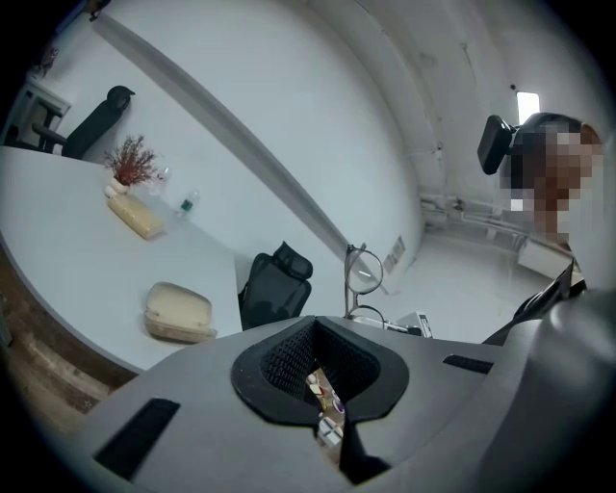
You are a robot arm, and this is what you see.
The camera is separated from the spot at pixel (x=298, y=207) by 4 ft.
The depth of the spot at pixel (x=388, y=188) is 5 ft.
Of the spot at pixel (x=176, y=241) and the spot at pixel (x=331, y=214), the more remote from the camera is the spot at pixel (x=331, y=214).
